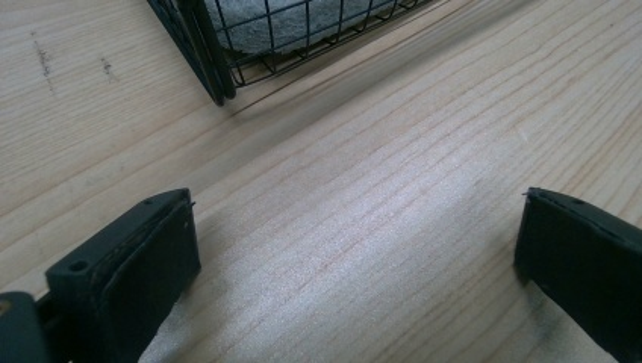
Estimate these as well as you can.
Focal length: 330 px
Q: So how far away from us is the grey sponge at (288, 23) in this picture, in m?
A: 0.115
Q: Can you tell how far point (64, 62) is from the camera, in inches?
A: 5.3
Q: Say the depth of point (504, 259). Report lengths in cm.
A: 9.7
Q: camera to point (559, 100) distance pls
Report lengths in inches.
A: 4.9
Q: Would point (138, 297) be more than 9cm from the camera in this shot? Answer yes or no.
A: no
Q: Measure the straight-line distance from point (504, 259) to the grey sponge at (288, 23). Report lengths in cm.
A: 10.5
